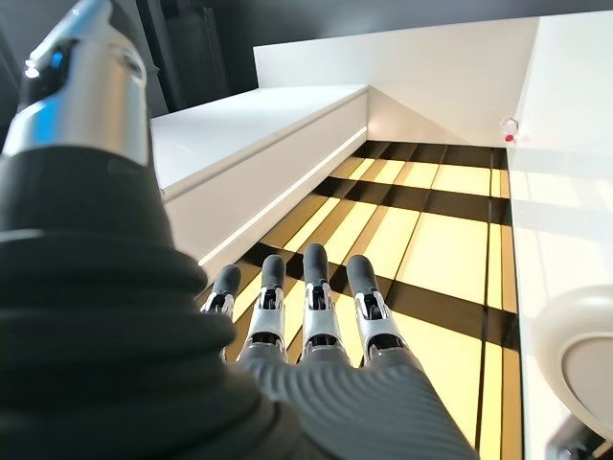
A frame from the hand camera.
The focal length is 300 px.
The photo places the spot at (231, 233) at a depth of 93.4 centimeters.
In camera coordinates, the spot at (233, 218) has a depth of 92.8 centimeters.
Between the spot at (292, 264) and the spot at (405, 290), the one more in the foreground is the spot at (405, 290).
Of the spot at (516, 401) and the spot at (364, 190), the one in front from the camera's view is the spot at (516, 401).
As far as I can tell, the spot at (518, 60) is 134.2 centimeters from the camera.
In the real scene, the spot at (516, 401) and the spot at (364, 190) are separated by 92.1 centimeters, point to point.
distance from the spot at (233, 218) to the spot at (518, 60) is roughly 143.3 centimeters
